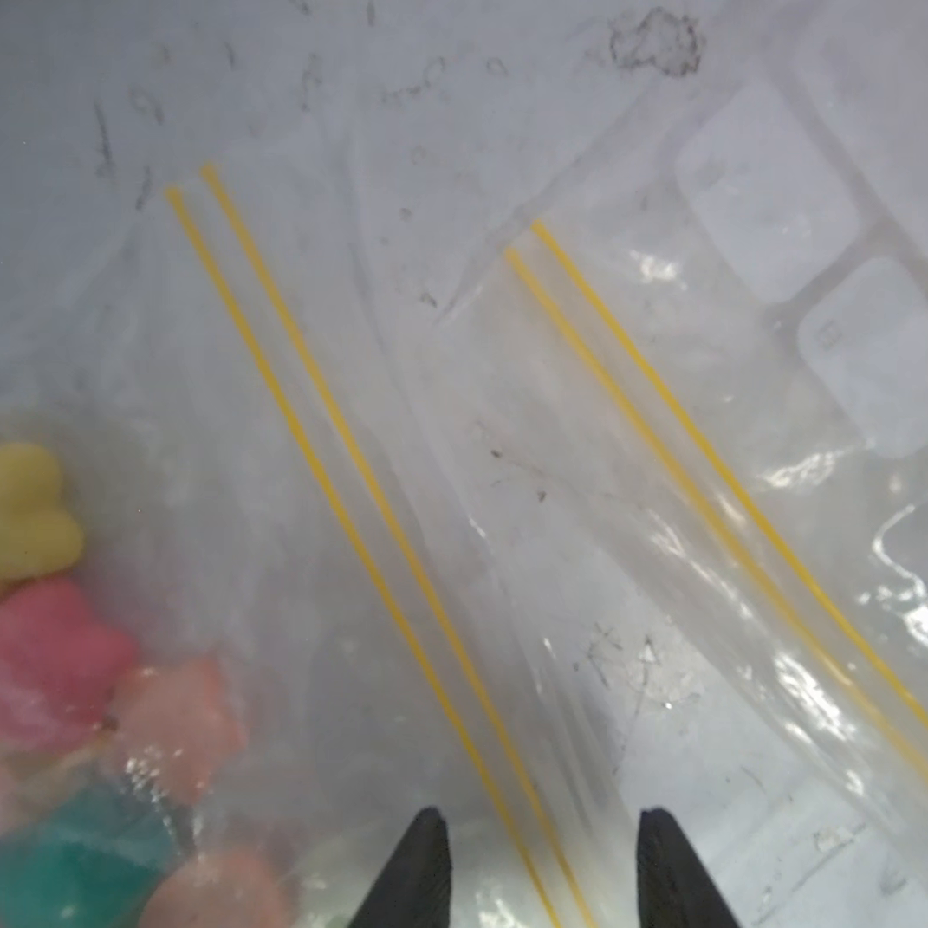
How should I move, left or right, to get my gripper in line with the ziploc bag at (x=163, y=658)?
left
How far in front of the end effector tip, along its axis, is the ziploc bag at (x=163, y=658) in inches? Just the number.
0.5
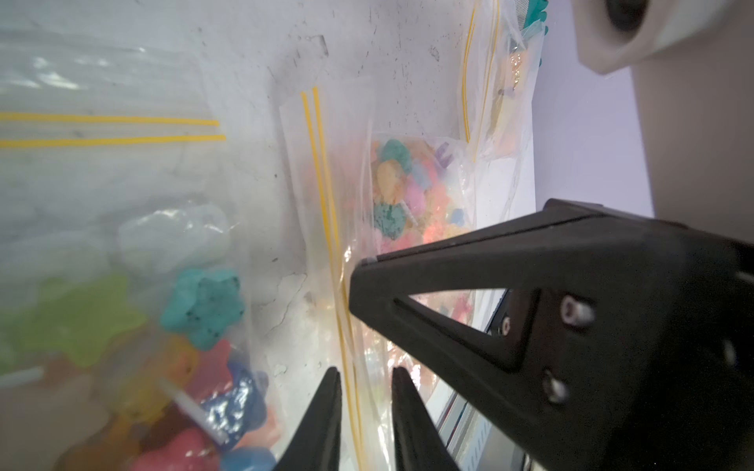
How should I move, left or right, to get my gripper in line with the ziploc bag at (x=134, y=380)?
left
